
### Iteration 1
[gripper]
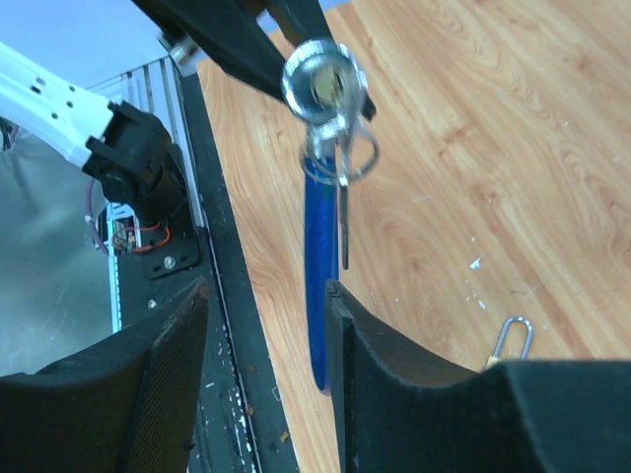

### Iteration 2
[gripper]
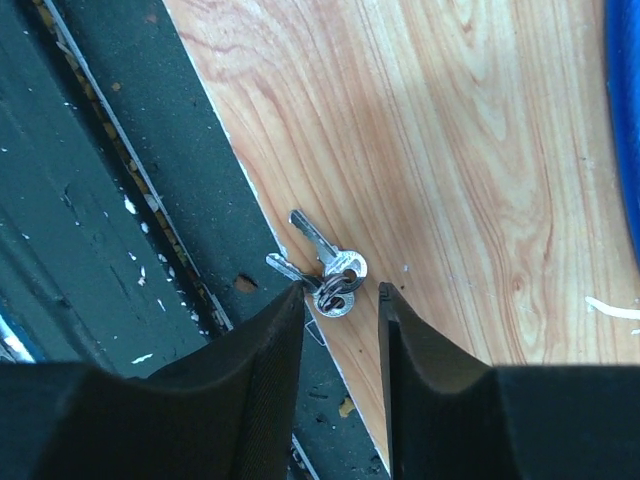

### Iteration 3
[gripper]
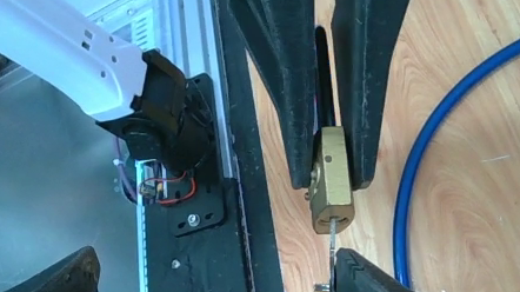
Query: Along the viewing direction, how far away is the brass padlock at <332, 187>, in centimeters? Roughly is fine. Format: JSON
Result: {"estimate_cm": 15}
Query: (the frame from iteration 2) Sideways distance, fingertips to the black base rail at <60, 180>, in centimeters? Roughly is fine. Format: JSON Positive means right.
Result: {"right_cm": -9}
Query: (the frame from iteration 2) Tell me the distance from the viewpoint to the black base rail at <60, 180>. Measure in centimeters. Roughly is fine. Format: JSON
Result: {"estimate_cm": 14}
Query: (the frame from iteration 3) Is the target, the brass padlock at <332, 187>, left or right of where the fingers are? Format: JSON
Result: {"estimate": "right"}
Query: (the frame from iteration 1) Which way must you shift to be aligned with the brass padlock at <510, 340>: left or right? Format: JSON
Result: {"estimate": "right"}
